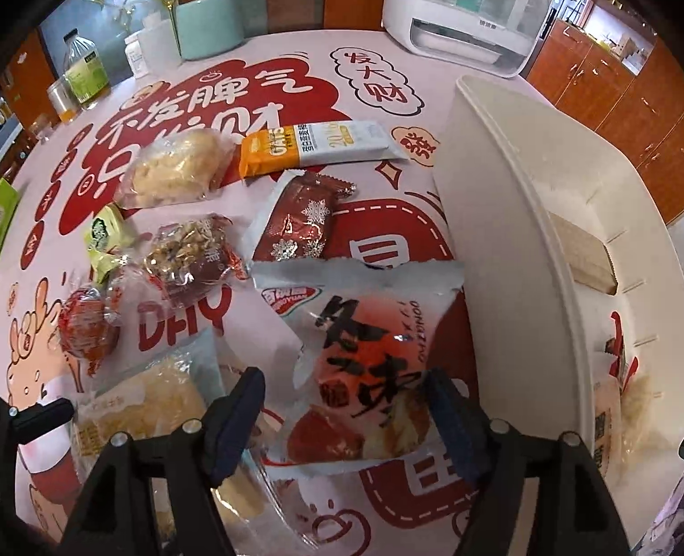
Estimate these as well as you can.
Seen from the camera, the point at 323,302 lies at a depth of 91 mm.
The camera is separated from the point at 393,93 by 255 mm.
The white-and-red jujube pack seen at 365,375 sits 82 mm from the camera.
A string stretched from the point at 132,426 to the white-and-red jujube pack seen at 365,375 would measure 118 mm.
